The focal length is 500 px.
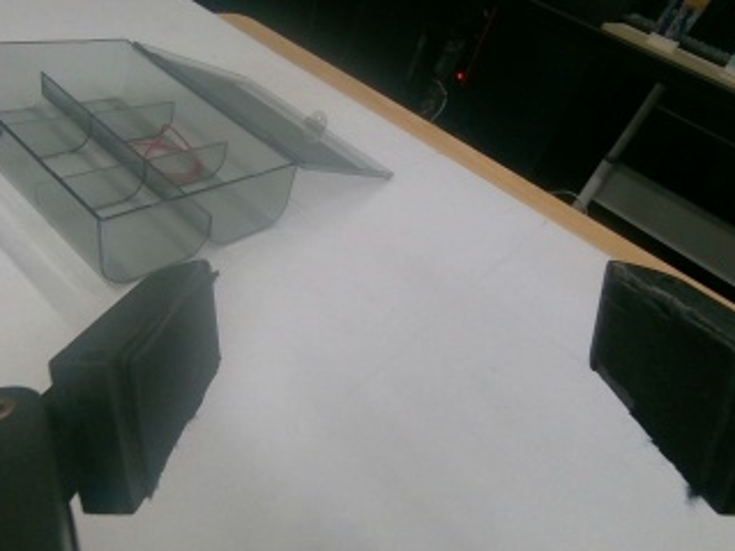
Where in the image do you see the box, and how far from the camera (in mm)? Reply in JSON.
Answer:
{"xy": [109, 169], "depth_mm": 295}

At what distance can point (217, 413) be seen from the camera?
0.21m

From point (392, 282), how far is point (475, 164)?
270 mm

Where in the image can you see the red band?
(169, 155)

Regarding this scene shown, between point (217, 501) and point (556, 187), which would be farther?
point (556, 187)

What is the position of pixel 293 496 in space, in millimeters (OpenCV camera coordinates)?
(-28, 85, 193)

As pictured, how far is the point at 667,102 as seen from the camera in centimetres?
144.3

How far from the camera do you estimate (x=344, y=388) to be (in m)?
0.24

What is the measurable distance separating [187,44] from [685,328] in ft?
1.76

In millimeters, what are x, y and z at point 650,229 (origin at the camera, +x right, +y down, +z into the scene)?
(923, -150, 1625)

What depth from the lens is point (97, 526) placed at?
16.6 centimetres

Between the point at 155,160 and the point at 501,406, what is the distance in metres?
0.25

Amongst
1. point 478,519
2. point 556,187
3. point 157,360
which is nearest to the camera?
point 157,360

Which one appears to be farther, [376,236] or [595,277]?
[595,277]

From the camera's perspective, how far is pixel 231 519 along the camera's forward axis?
0.592 ft

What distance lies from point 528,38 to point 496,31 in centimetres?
18.4

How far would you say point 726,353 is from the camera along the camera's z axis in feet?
0.22

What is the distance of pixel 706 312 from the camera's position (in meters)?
0.07

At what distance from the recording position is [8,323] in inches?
8.36
